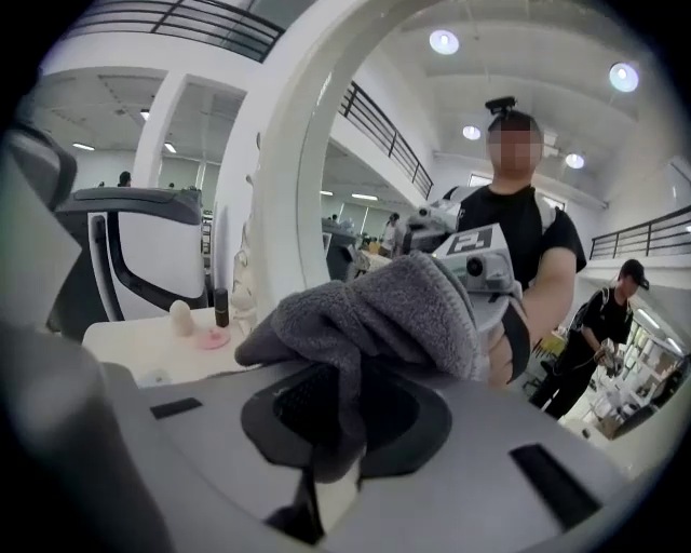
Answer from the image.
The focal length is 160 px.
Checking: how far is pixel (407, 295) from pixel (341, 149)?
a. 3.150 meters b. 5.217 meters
a
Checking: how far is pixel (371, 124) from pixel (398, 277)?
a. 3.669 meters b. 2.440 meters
a
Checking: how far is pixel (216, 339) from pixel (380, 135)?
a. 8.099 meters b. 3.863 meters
b
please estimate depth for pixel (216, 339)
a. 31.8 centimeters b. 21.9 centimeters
b
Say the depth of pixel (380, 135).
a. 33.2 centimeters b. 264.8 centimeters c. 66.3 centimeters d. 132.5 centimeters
b
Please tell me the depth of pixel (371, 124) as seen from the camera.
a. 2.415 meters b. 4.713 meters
a
